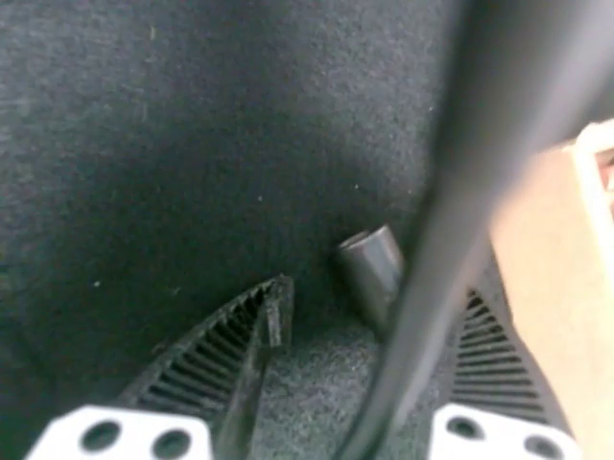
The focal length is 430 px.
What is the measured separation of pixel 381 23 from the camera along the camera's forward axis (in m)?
0.16

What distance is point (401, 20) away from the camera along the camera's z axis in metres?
0.16

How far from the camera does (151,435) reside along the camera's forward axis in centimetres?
7.4

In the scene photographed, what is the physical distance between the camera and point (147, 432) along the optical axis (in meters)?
0.07

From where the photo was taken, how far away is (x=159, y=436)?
0.07 metres

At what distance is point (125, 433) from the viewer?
73 mm

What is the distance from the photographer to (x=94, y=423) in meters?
0.07

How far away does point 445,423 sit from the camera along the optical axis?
0.258 ft

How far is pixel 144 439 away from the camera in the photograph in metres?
0.07
